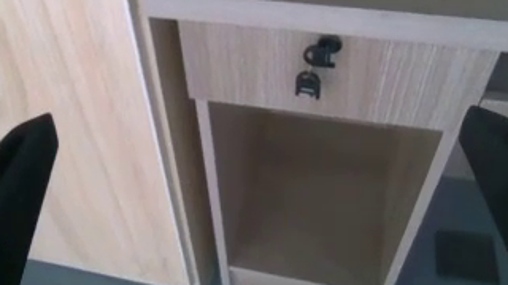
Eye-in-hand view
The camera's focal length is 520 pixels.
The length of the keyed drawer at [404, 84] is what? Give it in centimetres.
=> 27.4 cm.
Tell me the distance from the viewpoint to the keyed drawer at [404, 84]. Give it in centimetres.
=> 47.6 cm.
